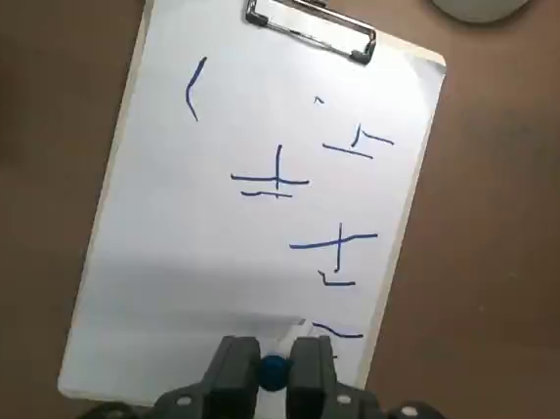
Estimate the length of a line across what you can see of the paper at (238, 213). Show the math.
True size ≈ 22.1 cm
Edge pixels: (104, 182), (399, 251)
Size in pixels = √((399 − 104)² + (251 − 182)²) = 303 px
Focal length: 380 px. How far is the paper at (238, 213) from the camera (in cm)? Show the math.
Distance = focal length × true size ÷ size in pixels = 380 × 22.1 ÷ 303 = 27.7 cm
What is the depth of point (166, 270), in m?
0.27
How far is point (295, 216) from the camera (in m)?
0.28
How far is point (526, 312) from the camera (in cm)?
33.2
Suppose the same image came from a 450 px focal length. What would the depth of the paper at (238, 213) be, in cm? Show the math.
Distance = focal length × true size ÷ size in pixels = 450 × 22.1 ÷ 303 = 32.8 cm
